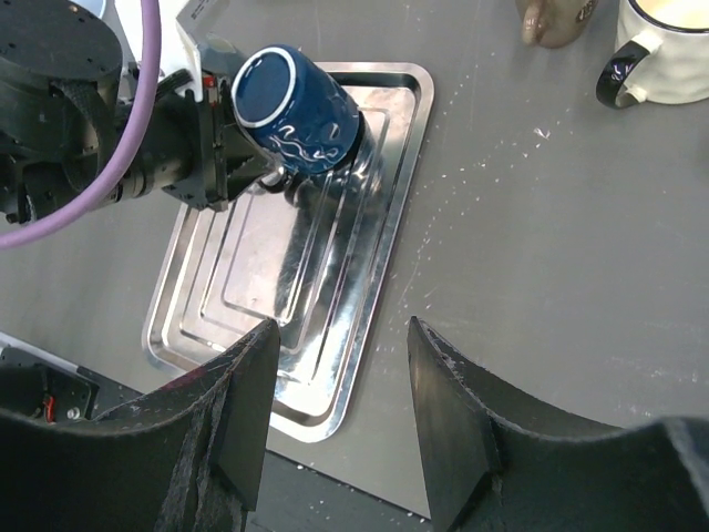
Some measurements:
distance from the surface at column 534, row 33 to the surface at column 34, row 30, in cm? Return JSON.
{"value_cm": 28.3}

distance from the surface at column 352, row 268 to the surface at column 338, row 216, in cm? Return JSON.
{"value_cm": 5.3}

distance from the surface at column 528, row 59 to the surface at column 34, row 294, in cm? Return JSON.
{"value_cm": 66.5}

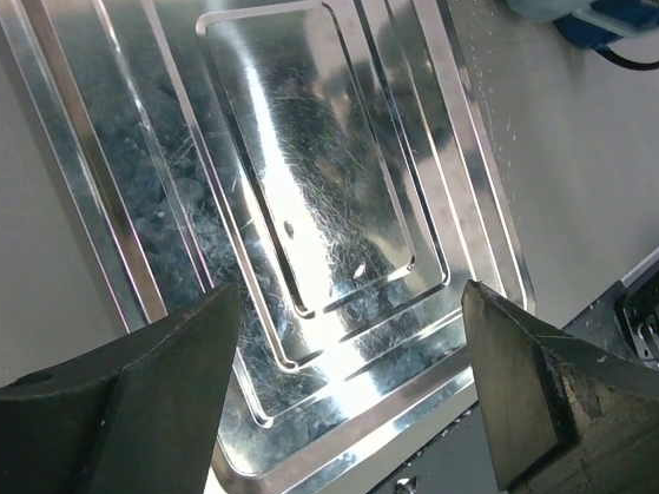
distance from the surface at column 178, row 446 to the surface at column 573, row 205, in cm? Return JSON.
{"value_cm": 37.7}

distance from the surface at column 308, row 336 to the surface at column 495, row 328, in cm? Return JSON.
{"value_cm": 16.6}

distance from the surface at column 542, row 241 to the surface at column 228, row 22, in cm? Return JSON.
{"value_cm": 27.9}

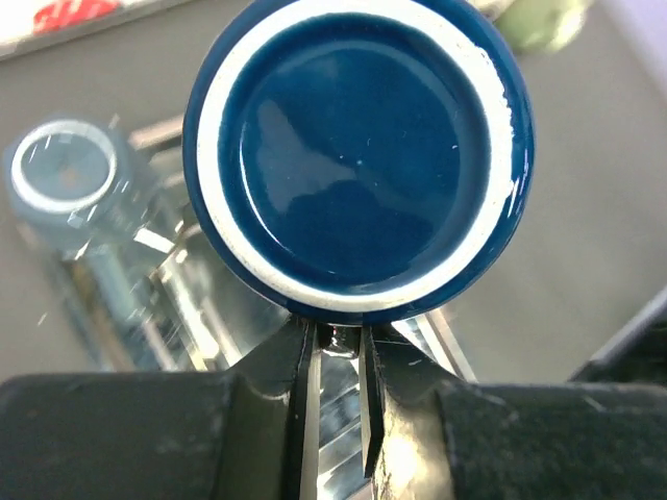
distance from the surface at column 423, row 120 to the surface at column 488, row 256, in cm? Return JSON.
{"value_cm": 3.4}

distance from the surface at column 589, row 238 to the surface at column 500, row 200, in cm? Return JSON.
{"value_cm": 40.1}

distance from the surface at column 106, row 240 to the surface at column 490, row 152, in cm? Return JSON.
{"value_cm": 21.1}

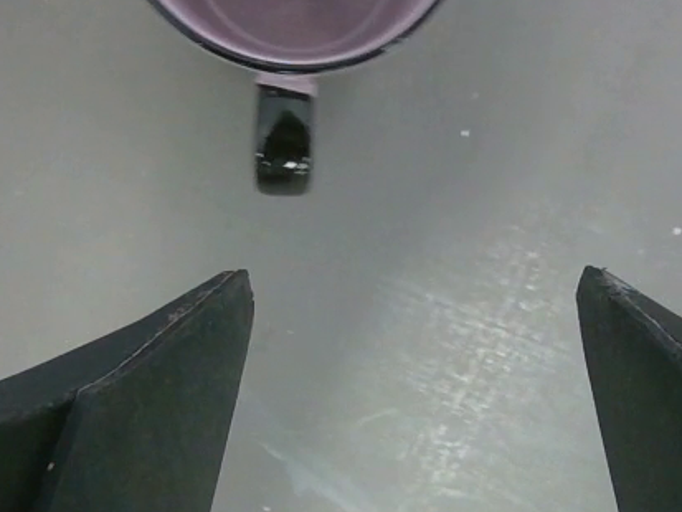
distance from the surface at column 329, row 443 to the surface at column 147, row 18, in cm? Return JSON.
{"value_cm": 18.2}

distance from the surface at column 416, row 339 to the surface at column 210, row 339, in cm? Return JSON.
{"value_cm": 15.7}

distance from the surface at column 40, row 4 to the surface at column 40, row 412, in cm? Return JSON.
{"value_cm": 19.9}

